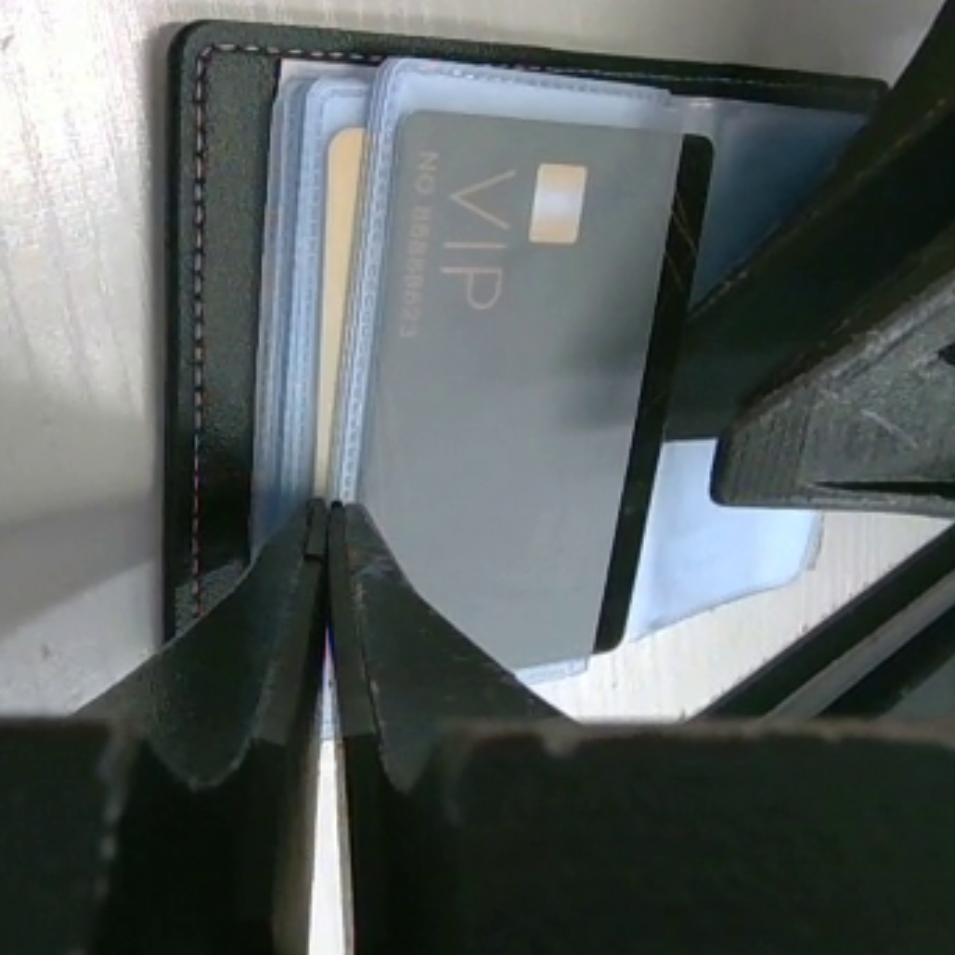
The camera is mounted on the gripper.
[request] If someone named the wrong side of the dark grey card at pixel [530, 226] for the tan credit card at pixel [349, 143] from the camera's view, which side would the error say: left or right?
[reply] right
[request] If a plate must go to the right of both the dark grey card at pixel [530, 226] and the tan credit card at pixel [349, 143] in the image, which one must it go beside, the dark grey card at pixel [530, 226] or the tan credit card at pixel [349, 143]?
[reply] the dark grey card
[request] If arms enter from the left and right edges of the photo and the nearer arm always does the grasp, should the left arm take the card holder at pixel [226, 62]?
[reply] yes
